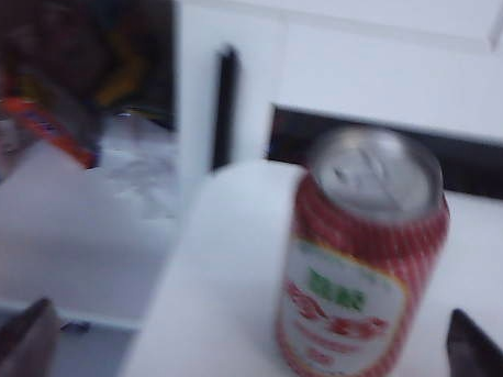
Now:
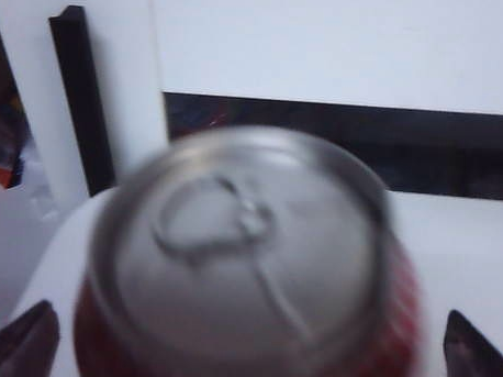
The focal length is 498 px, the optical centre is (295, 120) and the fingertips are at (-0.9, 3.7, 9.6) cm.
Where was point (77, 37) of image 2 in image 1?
[230, 65]
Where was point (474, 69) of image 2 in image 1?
[487, 108]
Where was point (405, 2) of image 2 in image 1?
[447, 62]
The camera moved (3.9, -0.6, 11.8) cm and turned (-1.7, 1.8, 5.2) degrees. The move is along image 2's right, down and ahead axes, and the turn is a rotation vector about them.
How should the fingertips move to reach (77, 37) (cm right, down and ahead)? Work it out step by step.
Match in image 1: (230, 65)
Lens distortion: small
With the camera's turn undone = (230, 65) rotated by (1.7, -1.8, -5.2) degrees = (208, 57)
Disparity in x = 208 - 77 = 131 px
Pixels from centre = 208 - 295 = -87 px
Depth = (focal length · move right - pixels from centre · move ahead) / disparity = (498 · 3.9 - (-87) · 11.8) / 131 = (1942.2 - (-1026.6)) / 131 = 2968.8 / 131 = 22.7 cm
Right of the camera = (x - centre x) · depth / focal length = (77 - 295) · 22.7 / 498 = -9.9 cm
Down from the camera = (y - centre y) · depth / focal length = (37 - 120) · 22.7 / 498 = -3.8 cm
Offset = (right, down, depth) - fingertips = (-9.9, -3.8, 22.7) - (-0.9, 3.7, 9.6) = (-9.0, -7.5, 13.1) cm
Between the fingers? no
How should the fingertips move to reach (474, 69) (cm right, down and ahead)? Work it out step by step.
Match in image 1: (487, 108)
Lens distortion: small
With the camera's turn undone = (487, 108) rotated by (1.7, -1.8, -5.2) degrees = (467, 77)
Disparity in y = 77 - 69 = 8 px, too small to triangulate
Depth ≈ 24.8 cm
Right of the camera = (x - centre x) · depth / focal length = (474 - 295) · 24.8 / 498 = 8.9 cm
Down from the camera = (y - centre y) · depth / focal length = (69 - 120) · 24.8 / 498 = -2.5 cm
Offset = (right, down, depth) - fingertips = (8.9, -2.5, 24.8) - (-0.9, 3.7, 9.6) = (9.8, -6.2, 15.2) cm
Between the fingers? no
